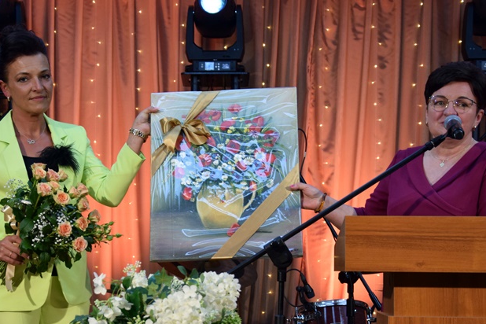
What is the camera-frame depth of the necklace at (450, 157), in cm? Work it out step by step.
Edge pixels: (439, 160), (474, 144)
Actual size across the line of sight ≈ 12.0 cm
Size in pixels = √((474 - 439)² + (160 - 144)²) = 38 px
Focal length ≈ 1020 px
Depth = focal length × actual size / size in pixels = 1020 × 12.0 / 38 = 322.1 cm
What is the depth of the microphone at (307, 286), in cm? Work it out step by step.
Edge pixels: (301, 271), (311, 298)
Actual size across the line of sight ≈ 12.6 cm
Size in pixels = √((311 - 301)² + (298 - 271)²) = 29 px
Depth = focal length × actual size / size in pixels = 1020 × 12.6 / 29 = 443.2 cm
